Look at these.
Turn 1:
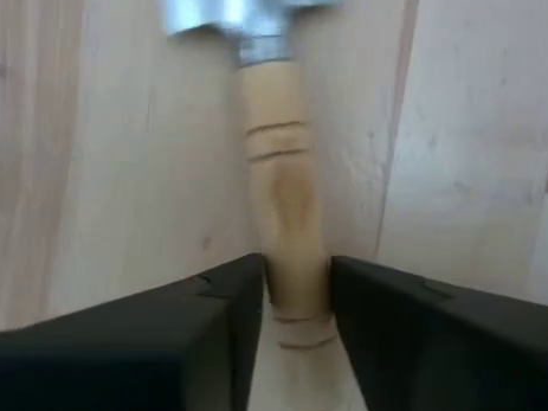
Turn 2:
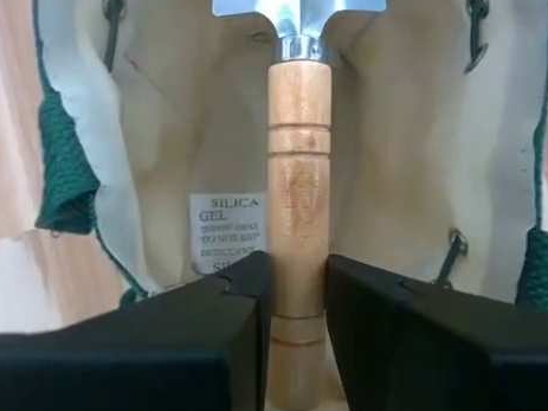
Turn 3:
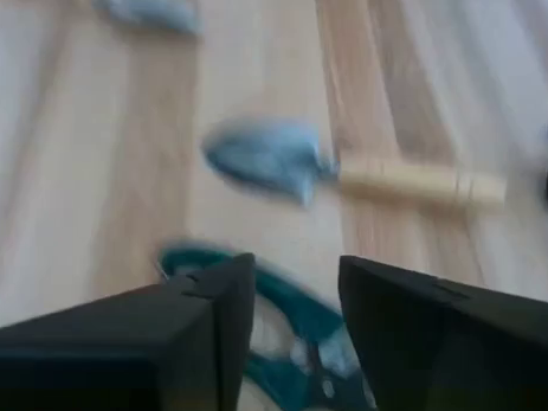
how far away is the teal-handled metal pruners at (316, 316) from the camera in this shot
Roughly 0.192 metres.
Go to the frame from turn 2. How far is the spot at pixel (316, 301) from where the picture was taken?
Roughly 0.100 metres.
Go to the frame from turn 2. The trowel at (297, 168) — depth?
Roughly 0.100 metres.
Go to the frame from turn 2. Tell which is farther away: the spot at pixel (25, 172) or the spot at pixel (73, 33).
The spot at pixel (25, 172).
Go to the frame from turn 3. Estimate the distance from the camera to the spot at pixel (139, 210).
Roughly 0.210 metres.
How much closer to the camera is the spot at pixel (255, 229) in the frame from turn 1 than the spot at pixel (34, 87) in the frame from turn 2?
0.108 metres.
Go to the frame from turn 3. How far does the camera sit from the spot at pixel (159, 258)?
Roughly 0.199 metres.
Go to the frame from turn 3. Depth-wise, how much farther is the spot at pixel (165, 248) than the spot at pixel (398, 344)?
Roughly 0.129 metres.
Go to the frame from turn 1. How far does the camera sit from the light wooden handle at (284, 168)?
Roughly 0.102 metres.
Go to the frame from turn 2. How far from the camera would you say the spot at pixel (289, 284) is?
Roughly 0.099 metres.
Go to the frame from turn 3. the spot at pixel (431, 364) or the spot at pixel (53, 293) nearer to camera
The spot at pixel (431, 364).
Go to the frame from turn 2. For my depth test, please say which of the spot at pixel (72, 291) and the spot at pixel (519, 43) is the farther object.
The spot at pixel (72, 291).
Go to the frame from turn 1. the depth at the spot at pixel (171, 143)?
Roughly 0.112 metres.
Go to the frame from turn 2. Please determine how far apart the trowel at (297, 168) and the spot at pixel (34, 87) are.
Roughly 0.199 metres.
